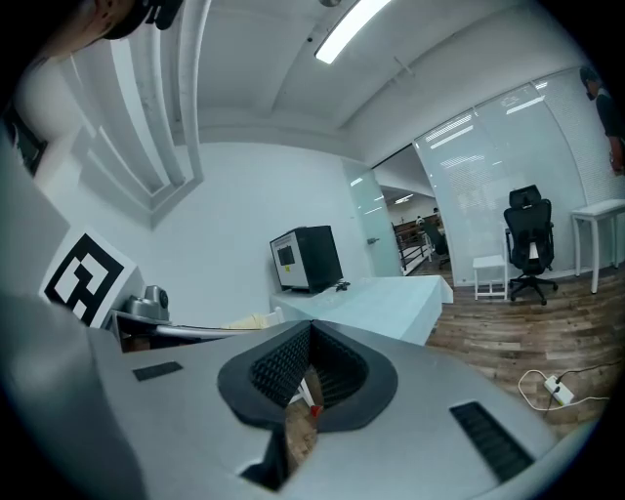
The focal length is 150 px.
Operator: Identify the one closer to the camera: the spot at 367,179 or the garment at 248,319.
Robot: the garment at 248,319
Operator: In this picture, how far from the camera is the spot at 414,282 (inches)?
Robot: 27.4 inches
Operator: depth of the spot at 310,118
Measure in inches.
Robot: 85.8 inches
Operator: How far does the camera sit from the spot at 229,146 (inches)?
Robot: 53.7 inches
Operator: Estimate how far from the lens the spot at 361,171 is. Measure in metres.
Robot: 2.335 metres
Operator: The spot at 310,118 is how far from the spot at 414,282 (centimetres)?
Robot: 303.1 centimetres
